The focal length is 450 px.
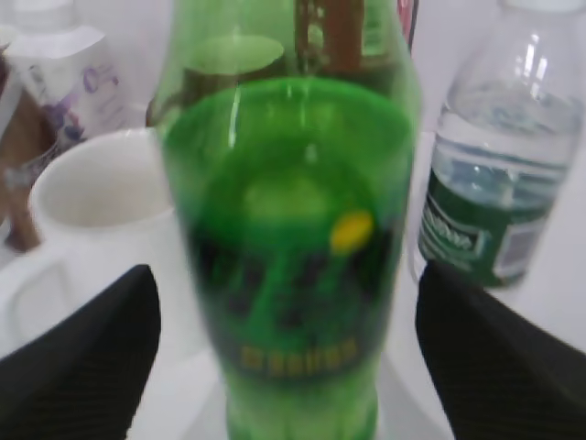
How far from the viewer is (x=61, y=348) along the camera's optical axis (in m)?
0.080

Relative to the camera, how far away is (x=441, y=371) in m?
0.106

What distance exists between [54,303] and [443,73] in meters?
0.377

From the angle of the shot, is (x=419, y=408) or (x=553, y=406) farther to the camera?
(x=419, y=408)

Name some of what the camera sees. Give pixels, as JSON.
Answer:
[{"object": "bottle", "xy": [294, 211]}]

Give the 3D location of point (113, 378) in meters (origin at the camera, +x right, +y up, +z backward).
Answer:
(-0.038, -0.036, -0.093)

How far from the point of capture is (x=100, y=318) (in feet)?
0.296

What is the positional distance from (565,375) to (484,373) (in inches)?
0.69

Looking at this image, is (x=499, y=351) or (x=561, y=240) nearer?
(x=499, y=351)

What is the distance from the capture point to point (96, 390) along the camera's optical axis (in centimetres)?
8.6

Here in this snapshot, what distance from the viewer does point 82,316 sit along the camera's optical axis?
9.1 centimetres

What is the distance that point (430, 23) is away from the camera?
40.3 cm

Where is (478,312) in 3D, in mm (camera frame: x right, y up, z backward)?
(37, -22, -91)

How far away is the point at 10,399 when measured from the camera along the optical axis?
65mm

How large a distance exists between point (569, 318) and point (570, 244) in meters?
0.070

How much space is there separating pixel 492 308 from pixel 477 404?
19 mm

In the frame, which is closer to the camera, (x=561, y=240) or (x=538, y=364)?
(x=538, y=364)

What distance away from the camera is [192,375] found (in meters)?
0.267
